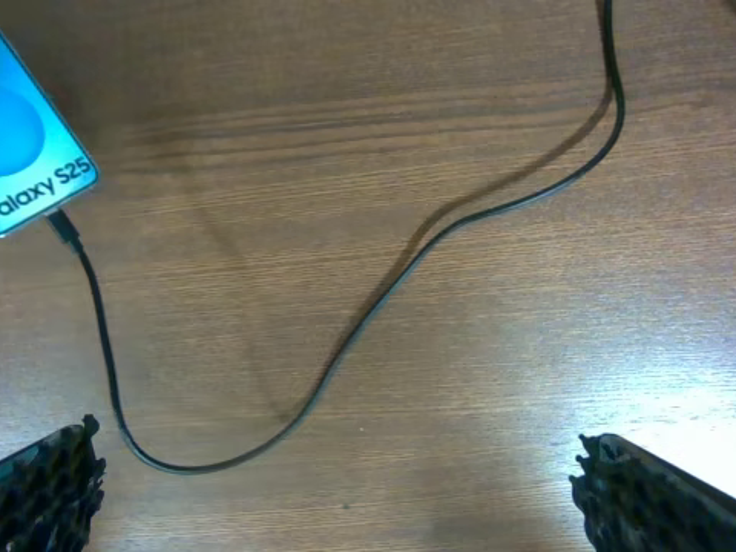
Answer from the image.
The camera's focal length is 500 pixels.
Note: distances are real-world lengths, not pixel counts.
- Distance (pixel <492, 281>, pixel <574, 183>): 8.0 cm
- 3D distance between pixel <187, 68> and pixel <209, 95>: 2.5 cm
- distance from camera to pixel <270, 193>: 33.1 cm
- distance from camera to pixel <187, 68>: 33.4 cm
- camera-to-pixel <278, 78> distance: 33.1 cm
